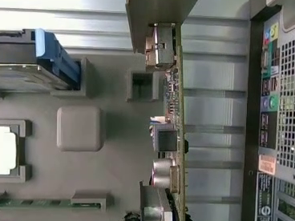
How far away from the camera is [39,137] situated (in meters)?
0.334

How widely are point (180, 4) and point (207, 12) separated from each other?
260 millimetres

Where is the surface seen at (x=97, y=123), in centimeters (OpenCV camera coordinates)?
(-3.2, 0.9, 20.0)

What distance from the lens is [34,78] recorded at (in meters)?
0.233

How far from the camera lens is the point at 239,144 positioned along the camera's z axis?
0.349 m

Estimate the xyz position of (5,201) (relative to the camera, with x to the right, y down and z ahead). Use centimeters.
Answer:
(-14.7, 9.4, 31.7)

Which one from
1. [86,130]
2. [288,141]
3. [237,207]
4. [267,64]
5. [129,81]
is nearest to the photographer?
[86,130]

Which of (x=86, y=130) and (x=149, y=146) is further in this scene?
(x=149, y=146)

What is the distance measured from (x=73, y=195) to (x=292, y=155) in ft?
0.699

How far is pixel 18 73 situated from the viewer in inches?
8.35

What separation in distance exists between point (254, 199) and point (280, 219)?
0.107ft

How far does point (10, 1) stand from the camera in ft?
1.134

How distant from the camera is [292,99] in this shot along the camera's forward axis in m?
0.274

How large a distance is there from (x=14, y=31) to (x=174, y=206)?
0.464ft

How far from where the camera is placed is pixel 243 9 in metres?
0.354

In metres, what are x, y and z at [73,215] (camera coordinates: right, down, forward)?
(-0.080, 0.113, 0.331)

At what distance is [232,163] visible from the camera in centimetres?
34.7

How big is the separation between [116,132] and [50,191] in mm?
95

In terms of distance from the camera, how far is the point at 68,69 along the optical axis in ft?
0.842

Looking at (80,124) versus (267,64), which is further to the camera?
(267,64)

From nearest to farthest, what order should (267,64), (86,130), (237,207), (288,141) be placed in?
(86,130)
(288,141)
(267,64)
(237,207)

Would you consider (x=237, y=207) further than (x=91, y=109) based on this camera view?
Yes

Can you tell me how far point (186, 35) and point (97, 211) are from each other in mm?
214
